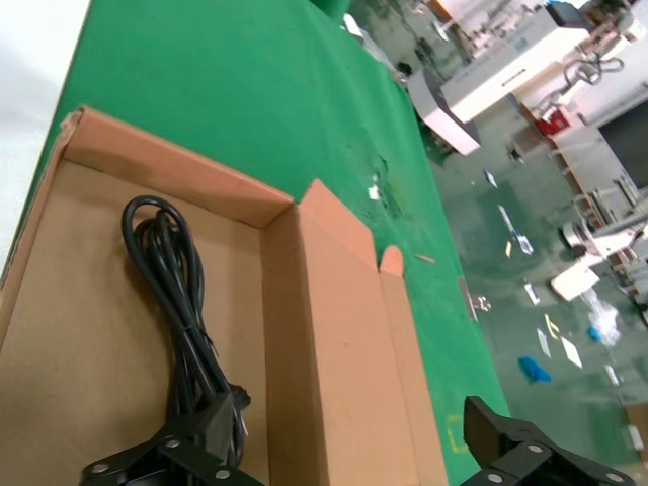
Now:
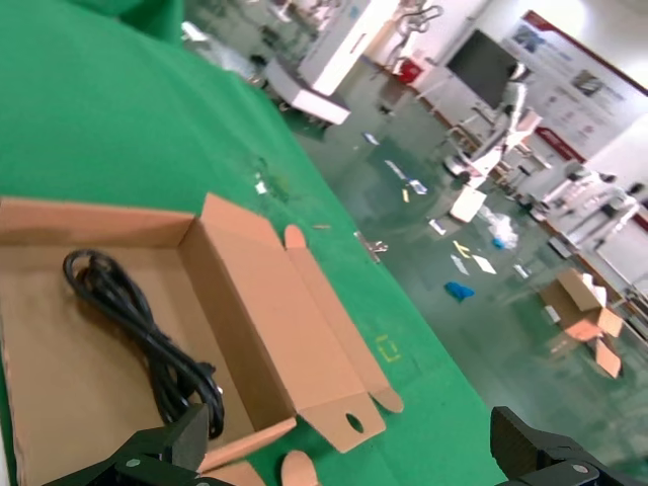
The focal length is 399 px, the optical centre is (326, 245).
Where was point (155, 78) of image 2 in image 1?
[304, 44]
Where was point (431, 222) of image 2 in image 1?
[527, 286]
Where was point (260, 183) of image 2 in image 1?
[374, 188]
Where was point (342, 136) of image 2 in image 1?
[463, 167]
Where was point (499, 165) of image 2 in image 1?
[624, 251]
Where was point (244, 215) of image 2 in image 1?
[348, 217]
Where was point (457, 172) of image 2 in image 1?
[572, 243]
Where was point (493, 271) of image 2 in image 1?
[579, 363]
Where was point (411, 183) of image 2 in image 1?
[519, 238]
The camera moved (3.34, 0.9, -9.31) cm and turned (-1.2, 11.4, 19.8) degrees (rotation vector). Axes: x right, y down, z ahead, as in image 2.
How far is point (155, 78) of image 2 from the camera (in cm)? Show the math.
Same point in image 1: (304, 44)
Lens distortion: small
Corrected for the turn = (304, 44) rotated by (1.2, -11.4, -19.8) degrees = (150, 58)
Parallax in y = 58 − 78 = -20 px
Pixels from centre = 58 − 245 = -187 px
Depth = (focal length × move down − pixels from centre × move ahead) ÷ parallax = (399 × 0.9 − (-187) × (-9.31)) ÷ (-20) = (359.1 − 1740.97) ÷ (-20) = -1381.87 ÷ (-20) = 69.1 cm
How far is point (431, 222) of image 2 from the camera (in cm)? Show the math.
Same point in image 1: (527, 286)
Lens distortion: small
Corrected for the turn = (527, 286) rotated by (1.2, -11.4, -19.8) degrees = (437, 223)
Parallax in x = 437 − 431 = 6 px, too small to triangulate
Estimated depth ≈ 359.3 cm
